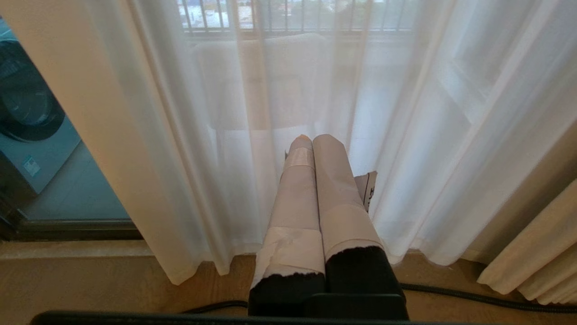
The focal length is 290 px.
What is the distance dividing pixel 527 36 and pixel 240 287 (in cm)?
121.6

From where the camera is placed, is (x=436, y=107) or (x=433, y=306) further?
(x=433, y=306)

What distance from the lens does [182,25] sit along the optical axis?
58.2 cm

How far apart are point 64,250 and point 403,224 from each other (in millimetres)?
1475

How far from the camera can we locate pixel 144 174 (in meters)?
0.79

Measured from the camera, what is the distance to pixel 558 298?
1233 millimetres

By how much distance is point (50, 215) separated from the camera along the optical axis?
1.33 meters

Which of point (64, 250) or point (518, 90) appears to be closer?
point (518, 90)

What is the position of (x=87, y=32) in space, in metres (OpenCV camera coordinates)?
(-0.373, -0.247, 0.530)

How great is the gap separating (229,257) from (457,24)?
107.8cm

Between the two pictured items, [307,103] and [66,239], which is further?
[66,239]

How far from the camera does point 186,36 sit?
59.7 cm

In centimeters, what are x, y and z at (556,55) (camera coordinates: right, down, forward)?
(58.3, -24.3, 63.1)

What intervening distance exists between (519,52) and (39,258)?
185.9cm

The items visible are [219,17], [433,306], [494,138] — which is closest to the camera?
[219,17]

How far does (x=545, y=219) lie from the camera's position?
947 mm

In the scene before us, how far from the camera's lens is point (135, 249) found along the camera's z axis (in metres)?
1.32

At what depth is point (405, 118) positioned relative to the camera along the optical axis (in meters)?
0.67

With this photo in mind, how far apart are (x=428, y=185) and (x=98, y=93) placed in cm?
92.1

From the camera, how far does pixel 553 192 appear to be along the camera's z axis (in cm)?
94.2

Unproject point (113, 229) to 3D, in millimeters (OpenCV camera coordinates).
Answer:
(-805, 288, 1322)

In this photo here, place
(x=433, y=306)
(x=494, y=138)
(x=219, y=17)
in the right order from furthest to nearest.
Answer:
(x=433, y=306)
(x=494, y=138)
(x=219, y=17)

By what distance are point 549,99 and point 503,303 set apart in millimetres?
919
